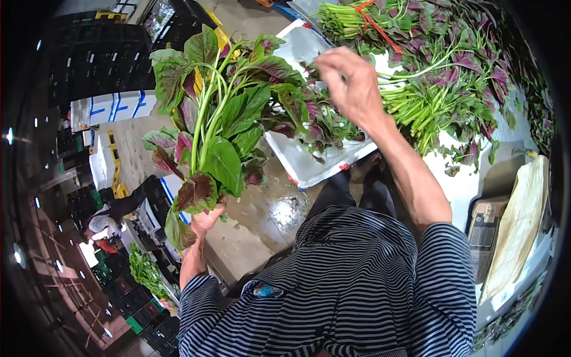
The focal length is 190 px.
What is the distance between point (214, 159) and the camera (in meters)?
0.222

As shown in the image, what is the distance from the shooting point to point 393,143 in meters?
0.212

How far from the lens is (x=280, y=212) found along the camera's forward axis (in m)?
1.559

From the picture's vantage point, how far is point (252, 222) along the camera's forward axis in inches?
68.04

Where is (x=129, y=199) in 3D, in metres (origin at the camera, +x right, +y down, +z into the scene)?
(-2.367, 0.283, 2.135)

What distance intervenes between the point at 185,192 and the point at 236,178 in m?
0.072

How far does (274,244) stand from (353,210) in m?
1.451

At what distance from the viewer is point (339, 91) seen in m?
0.206

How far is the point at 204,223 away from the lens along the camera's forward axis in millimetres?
349

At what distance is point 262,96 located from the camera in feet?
0.844

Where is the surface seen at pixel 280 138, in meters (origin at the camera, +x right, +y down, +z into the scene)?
(-0.003, -0.186, 0.794)

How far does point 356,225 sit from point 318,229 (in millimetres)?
91

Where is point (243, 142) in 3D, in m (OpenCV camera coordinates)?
(-0.057, -0.058, 0.269)

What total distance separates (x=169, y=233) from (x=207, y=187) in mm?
121

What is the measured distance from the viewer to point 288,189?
147.2 cm

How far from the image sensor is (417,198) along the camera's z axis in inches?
8.75

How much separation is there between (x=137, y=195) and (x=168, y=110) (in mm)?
2280
